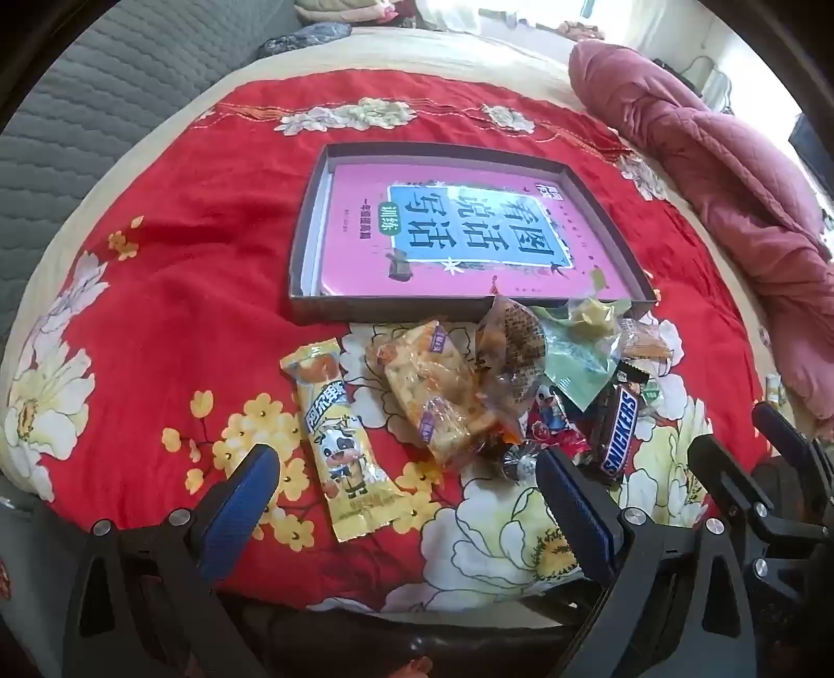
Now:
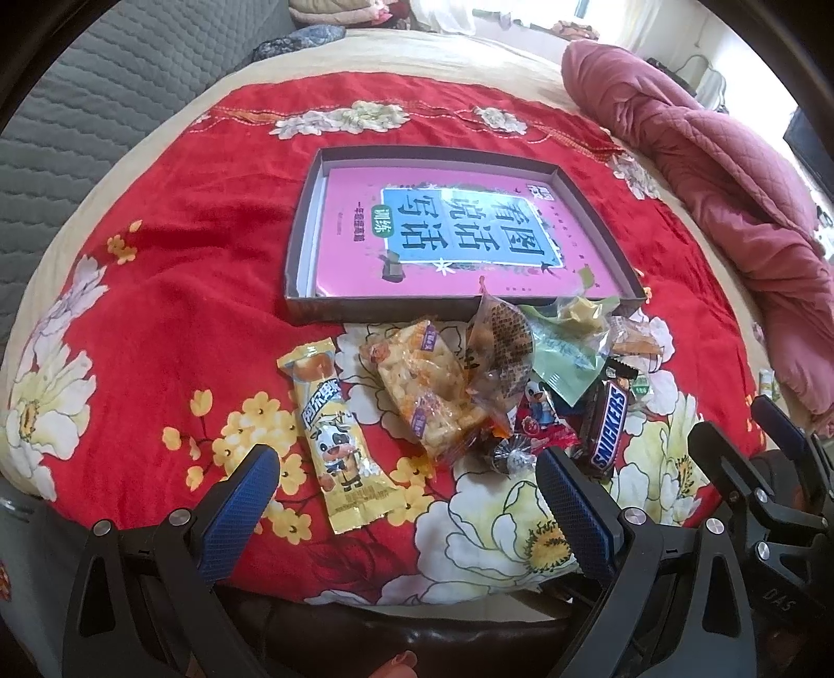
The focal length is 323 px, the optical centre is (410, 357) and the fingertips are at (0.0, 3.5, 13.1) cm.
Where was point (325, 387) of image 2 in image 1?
[329, 389]
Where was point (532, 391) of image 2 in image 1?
[543, 396]
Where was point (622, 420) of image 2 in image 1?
[633, 425]
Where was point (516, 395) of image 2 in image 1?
[528, 399]
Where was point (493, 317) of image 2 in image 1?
[506, 319]
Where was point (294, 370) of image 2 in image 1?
[298, 371]
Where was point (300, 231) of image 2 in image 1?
[305, 228]
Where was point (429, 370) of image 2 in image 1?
[437, 373]
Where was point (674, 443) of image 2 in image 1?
[682, 448]
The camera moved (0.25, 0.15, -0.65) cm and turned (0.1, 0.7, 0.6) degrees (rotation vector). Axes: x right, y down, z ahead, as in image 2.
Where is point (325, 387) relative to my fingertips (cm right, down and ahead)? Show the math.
In image 1: (329, 389)
Lens distortion: small
Without the rotation = (329, 389) rotated by (-0.1, -0.7, -0.6) degrees = (325, 391)
Parallax in y = 391 - 387 = 4 px, too small to triangulate
Depth ≈ 17.9 cm
Right of the camera = (x - centre x) × depth / focal length = (325 - 410) × 17.9 / 323 = -4.7 cm
Down from the camera = (y - centre y) × depth / focal length = (387 - 357) × 17.9 / 323 = 1.7 cm
From the fingertips = (right, down, depth) - fingertips = (-4.7, 1.7, 17.9) - (0.0, 3.5, 13.1) = (-4.7, -1.8, 4.8) cm
Between the fingers? no
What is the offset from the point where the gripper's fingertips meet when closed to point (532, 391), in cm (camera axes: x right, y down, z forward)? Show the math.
In image 1: (543, 396)
Lens distortion: small
Without the rotation = (543, 396) rotated by (-0.1, -0.7, -0.6) degrees = (539, 395)
Parallax in x = 539 - 532 = 7 px, too small to triangulate
Depth ≈ 19.7 cm
Right of the camera ≈ 7.9 cm
Down from the camera ≈ 2.2 cm
From the fingertips = (right, down, depth) - fingertips = (7.9, 2.2, 19.7) - (0.0, 3.5, 13.1) = (7.9, -1.3, 6.6) cm
Between the fingers? no
